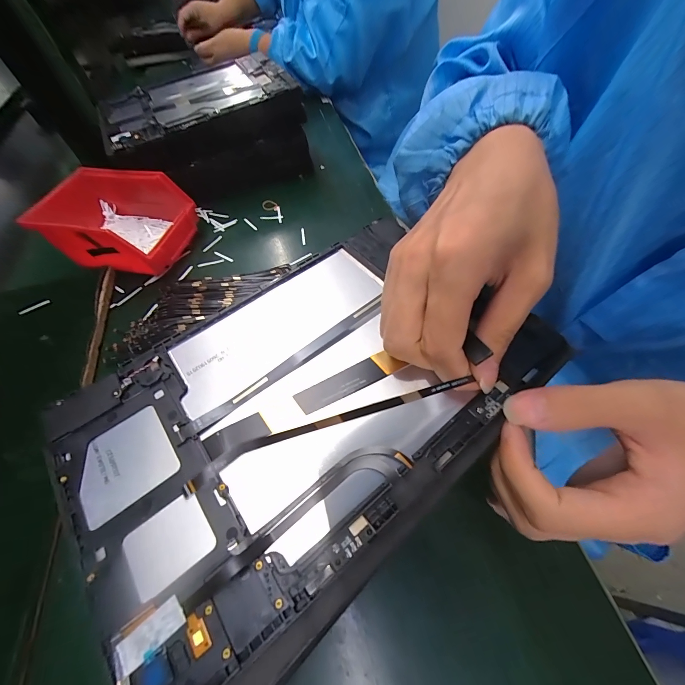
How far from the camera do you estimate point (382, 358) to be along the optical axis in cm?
16.6

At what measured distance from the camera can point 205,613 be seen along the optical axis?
11.2 centimetres

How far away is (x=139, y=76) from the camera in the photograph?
0.94 metres

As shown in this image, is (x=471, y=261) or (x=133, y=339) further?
(x=133, y=339)

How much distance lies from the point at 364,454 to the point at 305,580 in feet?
0.17

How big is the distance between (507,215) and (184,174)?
0.42m

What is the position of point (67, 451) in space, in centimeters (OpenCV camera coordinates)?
(-13.3, 5.3, 14.9)

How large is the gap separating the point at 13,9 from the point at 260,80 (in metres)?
0.26

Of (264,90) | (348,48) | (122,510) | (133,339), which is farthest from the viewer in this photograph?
(348,48)

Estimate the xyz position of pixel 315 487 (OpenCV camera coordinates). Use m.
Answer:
(-0.012, 0.064, 0.136)

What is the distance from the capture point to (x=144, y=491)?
0.451 feet

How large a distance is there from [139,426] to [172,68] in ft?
3.95

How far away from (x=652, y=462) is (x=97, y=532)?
0.23m

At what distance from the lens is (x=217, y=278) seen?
1.171ft

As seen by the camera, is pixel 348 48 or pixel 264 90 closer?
pixel 264 90

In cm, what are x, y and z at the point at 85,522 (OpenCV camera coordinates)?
(-11.0, 7.7, 13.2)

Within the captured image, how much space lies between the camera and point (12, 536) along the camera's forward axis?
0.23m

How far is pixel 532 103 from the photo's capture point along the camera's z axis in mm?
161

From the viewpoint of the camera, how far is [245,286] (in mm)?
349

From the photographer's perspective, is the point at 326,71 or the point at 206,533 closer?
the point at 206,533

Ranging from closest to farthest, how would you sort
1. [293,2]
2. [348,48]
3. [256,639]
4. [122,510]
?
[256,639] → [122,510] → [348,48] → [293,2]

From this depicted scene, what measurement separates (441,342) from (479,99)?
14.6cm

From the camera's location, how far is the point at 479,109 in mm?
172
